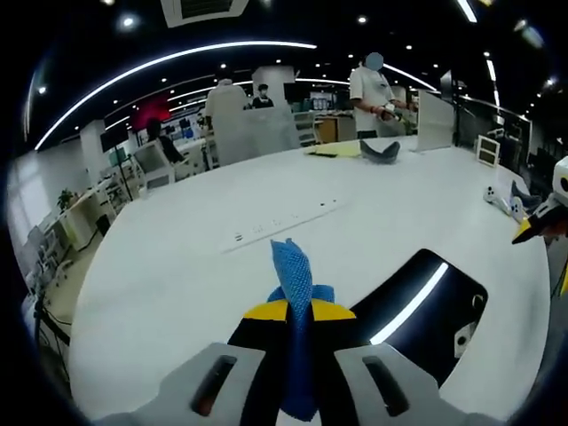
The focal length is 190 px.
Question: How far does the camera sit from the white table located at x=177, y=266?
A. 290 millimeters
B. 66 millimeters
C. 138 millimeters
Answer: A.

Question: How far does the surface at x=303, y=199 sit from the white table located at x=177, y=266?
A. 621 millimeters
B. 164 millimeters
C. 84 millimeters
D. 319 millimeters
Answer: D.

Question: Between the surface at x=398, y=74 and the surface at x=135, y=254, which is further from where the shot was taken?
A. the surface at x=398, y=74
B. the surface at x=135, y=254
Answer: A.

